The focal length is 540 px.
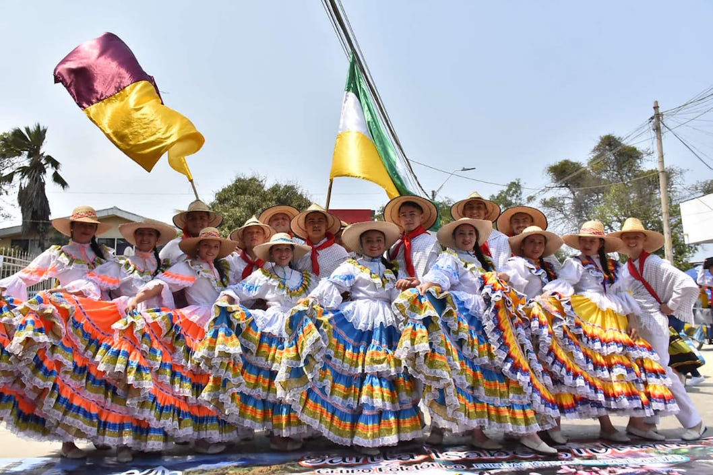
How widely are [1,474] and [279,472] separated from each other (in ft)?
6.09

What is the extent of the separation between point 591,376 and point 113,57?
584cm

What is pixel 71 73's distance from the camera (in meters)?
5.95

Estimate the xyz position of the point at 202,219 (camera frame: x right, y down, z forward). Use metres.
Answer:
(-1.51, -0.18, 5.27)

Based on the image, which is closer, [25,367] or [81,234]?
[25,367]

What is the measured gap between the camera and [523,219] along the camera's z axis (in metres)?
5.37

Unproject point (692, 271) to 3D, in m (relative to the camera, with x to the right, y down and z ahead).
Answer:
(7.33, 0.75, 11.77)

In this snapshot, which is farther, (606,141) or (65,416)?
(606,141)

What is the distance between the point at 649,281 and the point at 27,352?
16.5 ft

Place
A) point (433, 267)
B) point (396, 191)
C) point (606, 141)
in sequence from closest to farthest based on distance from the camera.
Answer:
point (433, 267)
point (396, 191)
point (606, 141)

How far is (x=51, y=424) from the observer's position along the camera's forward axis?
392 cm

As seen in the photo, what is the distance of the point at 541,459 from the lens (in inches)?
149

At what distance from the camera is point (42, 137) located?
21609 millimetres

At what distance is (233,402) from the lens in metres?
4.01

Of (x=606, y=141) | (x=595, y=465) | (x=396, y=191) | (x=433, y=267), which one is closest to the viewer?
(x=595, y=465)

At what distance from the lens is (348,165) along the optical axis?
593cm

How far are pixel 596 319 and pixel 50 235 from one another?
21.6 metres

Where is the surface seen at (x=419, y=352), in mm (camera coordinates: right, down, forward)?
(439, 798, 3752)

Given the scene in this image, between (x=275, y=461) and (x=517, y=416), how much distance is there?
178 cm

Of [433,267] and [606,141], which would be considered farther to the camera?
[606,141]

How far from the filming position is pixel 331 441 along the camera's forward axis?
4.36 meters

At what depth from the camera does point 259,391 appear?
406 centimetres

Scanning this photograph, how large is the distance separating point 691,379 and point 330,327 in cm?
588
